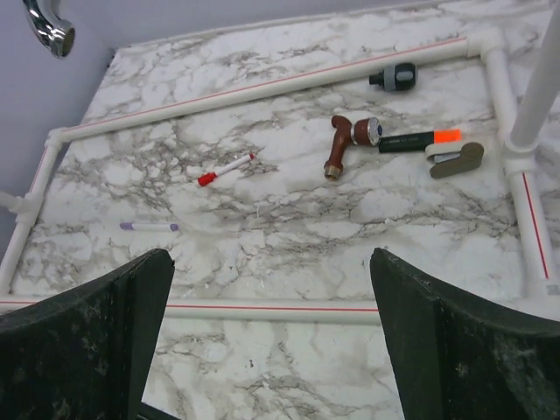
The point at (90, 332) has a depth from the camera of 3.4 inches.
The range from the camera to the point at (225, 395) is 17.4 inches.
The camera sees the point at (95, 381) at a depth of 3.5 inches.
The estimated depth of the point at (230, 314) from the camera is 18.2 inches.
The point at (486, 402) is at a depth of 2.6 inches.
